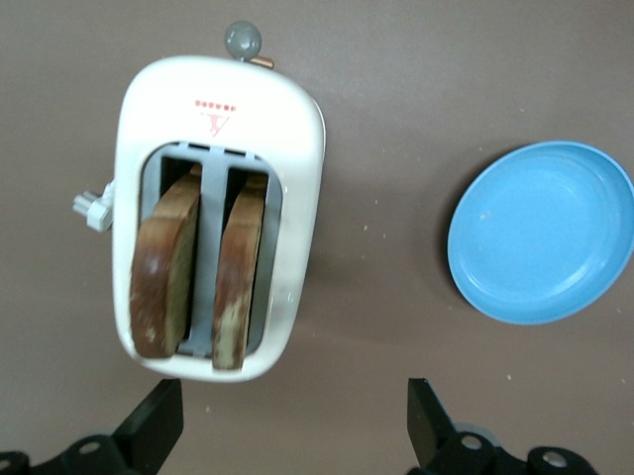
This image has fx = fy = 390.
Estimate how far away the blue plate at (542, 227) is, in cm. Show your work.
True span ≈ 19.6 cm
Opposite edges: (540, 142), (540, 323)
Apparent span = 323 - 142 = 181 px
Distance from the camera = focal length · true span / apparent span = 390 · 19.6 / 181 = 42.2 cm
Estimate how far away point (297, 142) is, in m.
0.229
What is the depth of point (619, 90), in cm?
37.3
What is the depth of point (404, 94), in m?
0.371
